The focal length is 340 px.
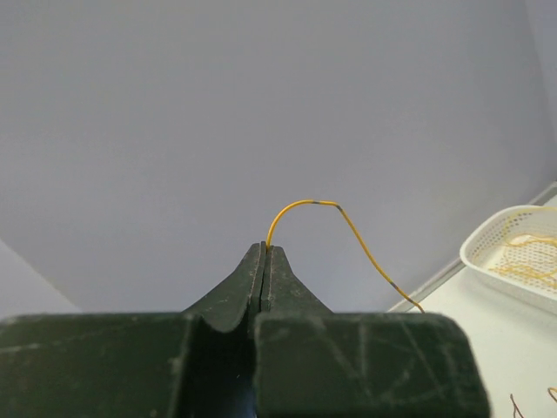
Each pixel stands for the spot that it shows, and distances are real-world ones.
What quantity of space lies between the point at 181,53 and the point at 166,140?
0.498 feet

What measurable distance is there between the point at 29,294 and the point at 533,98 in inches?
47.44

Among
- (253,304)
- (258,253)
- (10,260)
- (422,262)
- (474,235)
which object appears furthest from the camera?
(422,262)

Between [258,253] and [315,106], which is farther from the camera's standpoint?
[315,106]

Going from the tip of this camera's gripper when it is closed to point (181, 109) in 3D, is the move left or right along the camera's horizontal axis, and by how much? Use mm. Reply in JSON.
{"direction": "left", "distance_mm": 174}

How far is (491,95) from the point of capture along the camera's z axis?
32.29 inches

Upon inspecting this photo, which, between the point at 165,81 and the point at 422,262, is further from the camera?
the point at 422,262

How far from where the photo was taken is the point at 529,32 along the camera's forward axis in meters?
0.801

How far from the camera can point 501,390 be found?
625mm

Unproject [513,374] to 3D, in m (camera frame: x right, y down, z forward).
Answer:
(0.439, 0.303, 0.638)

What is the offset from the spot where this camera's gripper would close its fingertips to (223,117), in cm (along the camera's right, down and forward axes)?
(-10.3, -19.8, 49.0)

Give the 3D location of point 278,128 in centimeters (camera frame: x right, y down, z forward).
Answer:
(-0.4, -17.0, 68.0)

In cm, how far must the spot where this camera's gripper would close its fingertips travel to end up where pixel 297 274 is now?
66.5

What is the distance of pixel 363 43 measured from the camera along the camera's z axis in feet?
2.244

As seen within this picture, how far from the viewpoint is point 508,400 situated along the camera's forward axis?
608 millimetres

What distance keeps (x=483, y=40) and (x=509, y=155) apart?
30.6 cm

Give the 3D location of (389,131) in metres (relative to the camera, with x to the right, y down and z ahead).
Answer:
(0.244, -0.186, 0.765)

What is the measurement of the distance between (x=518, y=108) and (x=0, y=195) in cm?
113.6

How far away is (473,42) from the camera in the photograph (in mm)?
763

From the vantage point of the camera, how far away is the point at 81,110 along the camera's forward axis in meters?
0.561

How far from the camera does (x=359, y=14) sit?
66.3 cm

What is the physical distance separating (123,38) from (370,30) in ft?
1.523

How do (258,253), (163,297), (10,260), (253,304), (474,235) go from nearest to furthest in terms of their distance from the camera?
(253,304) → (258,253) → (10,260) → (163,297) → (474,235)

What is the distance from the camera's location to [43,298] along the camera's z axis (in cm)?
61.1

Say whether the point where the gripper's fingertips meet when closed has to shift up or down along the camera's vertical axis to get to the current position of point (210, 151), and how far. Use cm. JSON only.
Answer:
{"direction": "up", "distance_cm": 13.5}

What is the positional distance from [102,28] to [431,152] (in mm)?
720

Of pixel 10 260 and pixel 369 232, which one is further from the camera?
pixel 369 232
